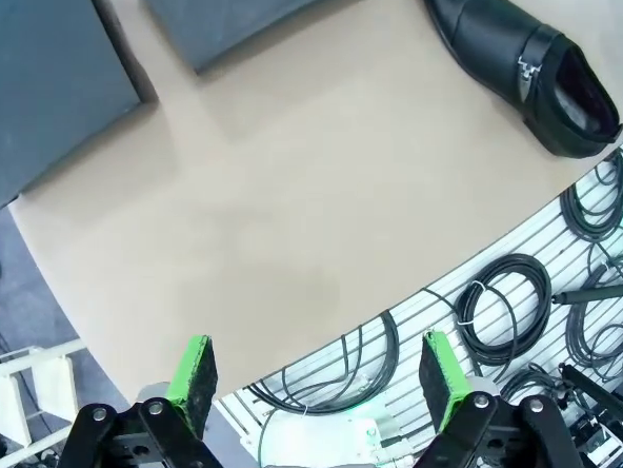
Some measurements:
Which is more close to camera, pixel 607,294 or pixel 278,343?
Pixel 278,343
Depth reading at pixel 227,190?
About 37.6 cm
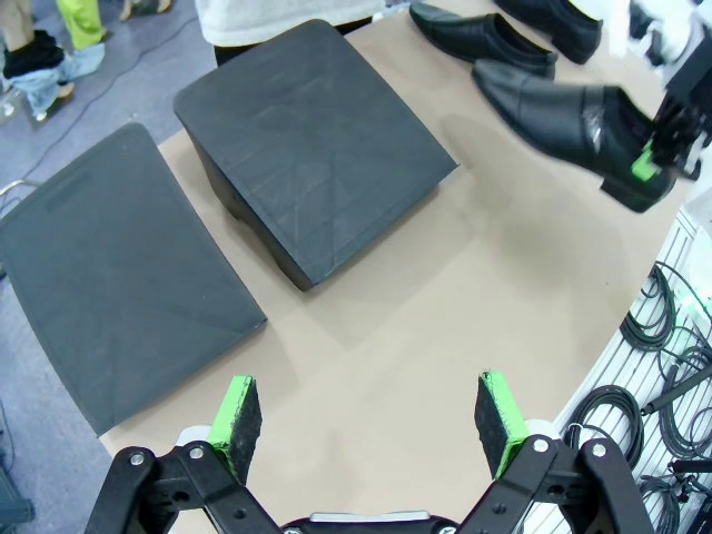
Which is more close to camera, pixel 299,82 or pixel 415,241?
Pixel 299,82
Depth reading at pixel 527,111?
About 36.1 cm
